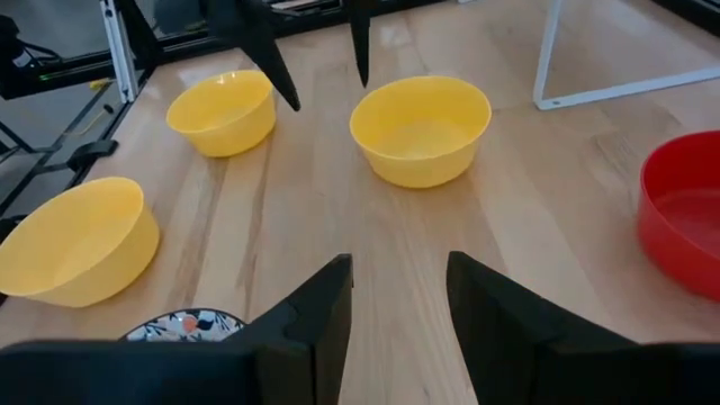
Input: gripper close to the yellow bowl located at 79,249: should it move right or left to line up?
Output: left
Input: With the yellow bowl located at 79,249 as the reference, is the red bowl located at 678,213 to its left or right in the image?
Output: right
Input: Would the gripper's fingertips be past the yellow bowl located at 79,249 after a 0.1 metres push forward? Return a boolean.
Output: false
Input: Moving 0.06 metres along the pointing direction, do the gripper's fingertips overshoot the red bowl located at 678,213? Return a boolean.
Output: false
